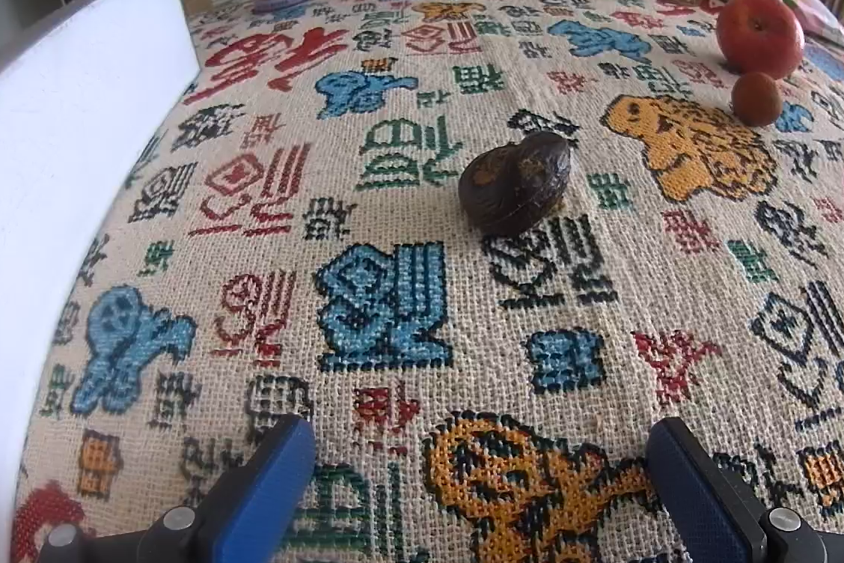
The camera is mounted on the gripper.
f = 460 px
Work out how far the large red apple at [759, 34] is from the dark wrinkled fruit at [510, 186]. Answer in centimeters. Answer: ~24.6 centimeters.
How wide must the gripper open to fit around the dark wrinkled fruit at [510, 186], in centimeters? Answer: ~3.9 centimeters.
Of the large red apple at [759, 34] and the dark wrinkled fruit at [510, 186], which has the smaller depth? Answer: The dark wrinkled fruit.
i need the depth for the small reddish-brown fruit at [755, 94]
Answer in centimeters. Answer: ~20.5 centimeters.
